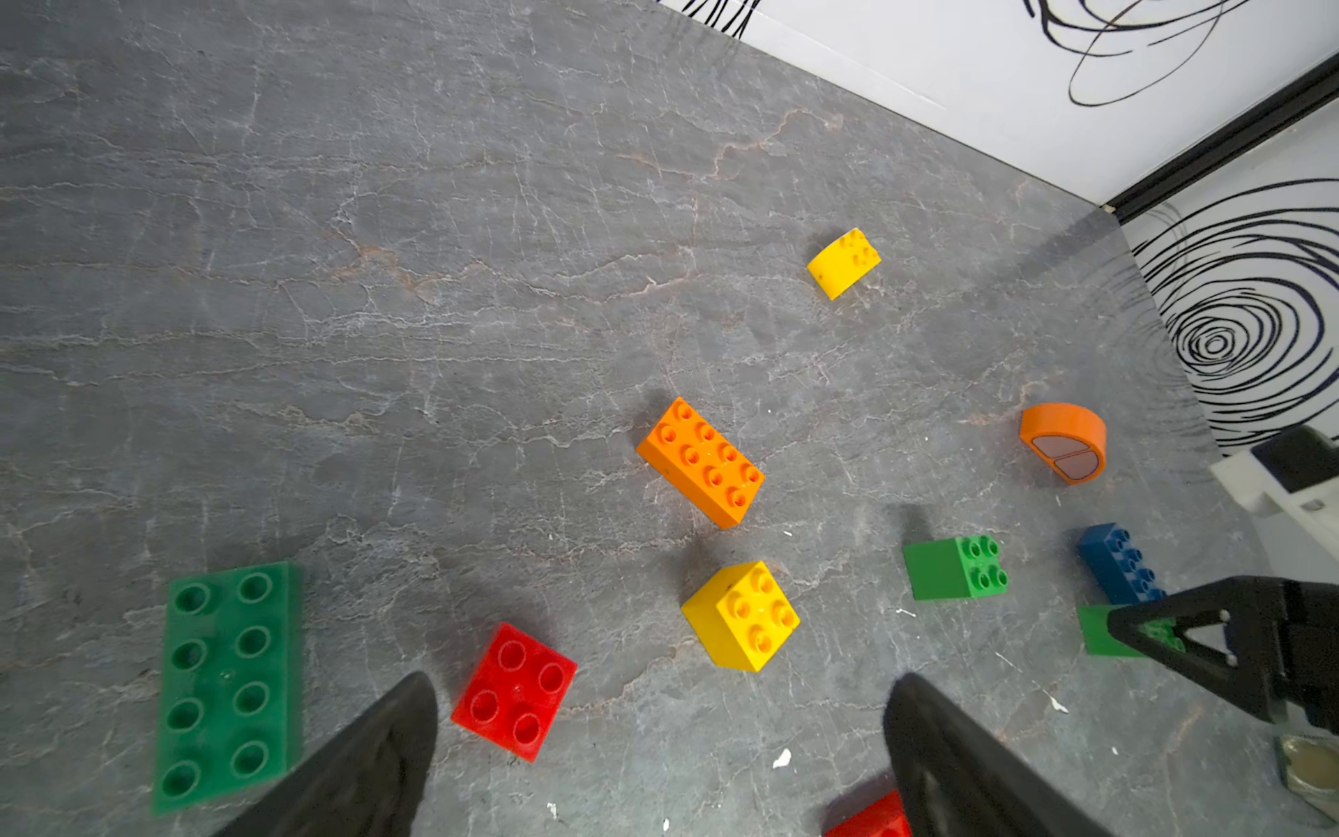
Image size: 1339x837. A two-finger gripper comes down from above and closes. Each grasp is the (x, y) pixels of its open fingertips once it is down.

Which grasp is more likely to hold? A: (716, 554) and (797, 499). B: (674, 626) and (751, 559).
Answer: B

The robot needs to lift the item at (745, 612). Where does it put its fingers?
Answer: [[720, 681], [747, 560]]

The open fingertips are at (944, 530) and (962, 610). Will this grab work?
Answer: Yes

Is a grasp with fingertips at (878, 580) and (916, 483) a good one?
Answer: No

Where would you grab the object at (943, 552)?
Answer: [[944, 508], [947, 647]]

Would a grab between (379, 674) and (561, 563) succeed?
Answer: No

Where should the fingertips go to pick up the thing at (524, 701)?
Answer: [[447, 648], [569, 715]]

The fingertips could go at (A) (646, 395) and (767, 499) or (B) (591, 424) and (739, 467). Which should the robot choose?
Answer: A

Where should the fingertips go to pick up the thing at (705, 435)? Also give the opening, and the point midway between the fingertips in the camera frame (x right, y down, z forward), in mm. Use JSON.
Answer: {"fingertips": [[627, 432], [760, 504]], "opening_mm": 85, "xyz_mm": [17, 23, 254]}

